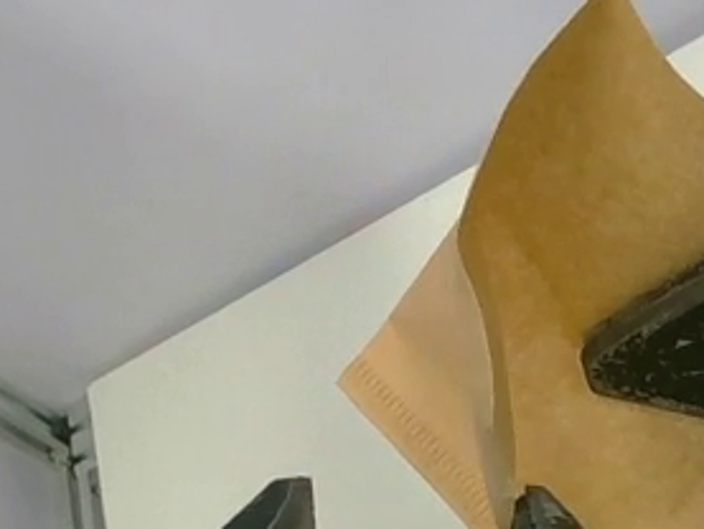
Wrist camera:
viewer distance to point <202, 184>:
28.0 inches
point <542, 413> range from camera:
7.1 inches
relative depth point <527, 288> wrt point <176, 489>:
-20.8 inches
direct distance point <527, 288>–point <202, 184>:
21.7 inches
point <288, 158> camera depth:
28.1 inches
